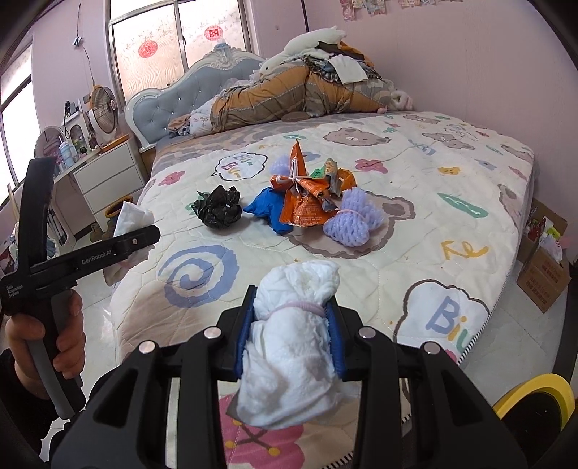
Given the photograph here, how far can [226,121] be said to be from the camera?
47.41 inches

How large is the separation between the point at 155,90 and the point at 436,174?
217.3 cm

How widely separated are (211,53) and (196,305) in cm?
228.3

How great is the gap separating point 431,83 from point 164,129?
222.5cm

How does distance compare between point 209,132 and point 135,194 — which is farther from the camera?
point 135,194

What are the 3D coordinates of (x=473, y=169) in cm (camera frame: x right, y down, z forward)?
(47.6, -17.0, 41.2)

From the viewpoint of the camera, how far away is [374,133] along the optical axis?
713 millimetres

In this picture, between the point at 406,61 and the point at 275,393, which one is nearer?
the point at 275,393

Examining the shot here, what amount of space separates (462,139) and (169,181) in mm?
1128

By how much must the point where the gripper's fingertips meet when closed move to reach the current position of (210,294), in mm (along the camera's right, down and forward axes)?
(-92, 32, 106)

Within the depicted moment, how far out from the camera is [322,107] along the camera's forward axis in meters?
1.22

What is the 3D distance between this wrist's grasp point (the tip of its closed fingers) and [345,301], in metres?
0.10

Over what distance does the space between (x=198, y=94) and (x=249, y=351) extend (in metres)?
2.17

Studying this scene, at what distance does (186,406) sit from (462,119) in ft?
5.92

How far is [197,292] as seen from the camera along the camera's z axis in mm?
241

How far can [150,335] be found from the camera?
0.640 feet

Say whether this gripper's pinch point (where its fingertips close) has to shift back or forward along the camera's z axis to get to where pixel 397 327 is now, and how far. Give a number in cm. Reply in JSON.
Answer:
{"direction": "forward", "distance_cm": 5.2}

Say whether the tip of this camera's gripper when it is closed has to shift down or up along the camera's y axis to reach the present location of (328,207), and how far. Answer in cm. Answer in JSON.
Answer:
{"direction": "up", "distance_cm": 7.1}

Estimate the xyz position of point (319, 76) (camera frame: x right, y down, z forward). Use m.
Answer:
(0.183, -0.980, 1.117)

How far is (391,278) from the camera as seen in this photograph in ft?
0.73

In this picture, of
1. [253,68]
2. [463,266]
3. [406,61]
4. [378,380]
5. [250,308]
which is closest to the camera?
[378,380]

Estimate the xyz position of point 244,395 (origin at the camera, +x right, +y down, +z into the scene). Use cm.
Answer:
(-1.6, 5.8, 6.3)

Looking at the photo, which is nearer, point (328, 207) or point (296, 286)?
point (296, 286)

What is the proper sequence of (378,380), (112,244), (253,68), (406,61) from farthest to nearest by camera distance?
1. (253,68)
2. (406,61)
3. (112,244)
4. (378,380)

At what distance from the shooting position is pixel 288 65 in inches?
43.56

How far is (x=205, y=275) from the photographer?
26.2 centimetres

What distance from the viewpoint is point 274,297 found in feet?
0.32
